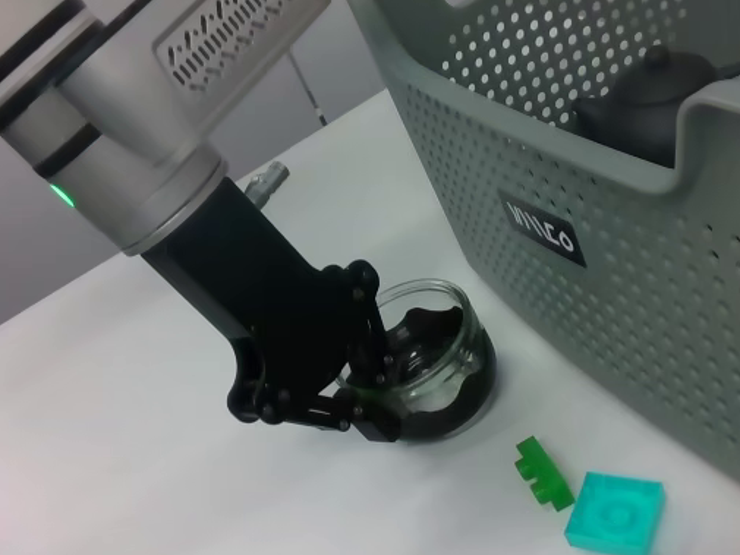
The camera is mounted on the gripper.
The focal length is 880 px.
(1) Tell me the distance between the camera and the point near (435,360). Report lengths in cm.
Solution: The distance between the lens and the point near (435,360) is 43.3 centimeters.
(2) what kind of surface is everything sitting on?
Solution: it's a plain, smooth white tabletop.
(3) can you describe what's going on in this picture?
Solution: a silver and black robot arm has its gripper at a round glass jar with black patches on it. a big grey basket with holes stands to the right, with a dark teapot-like object inside. a green toy block and a turquoise square piece lie in front.
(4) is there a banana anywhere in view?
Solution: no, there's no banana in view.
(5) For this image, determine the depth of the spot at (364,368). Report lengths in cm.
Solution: The distance from the camera to the spot at (364,368) is 39.8 centimeters.
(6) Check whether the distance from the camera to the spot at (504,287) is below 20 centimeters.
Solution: No
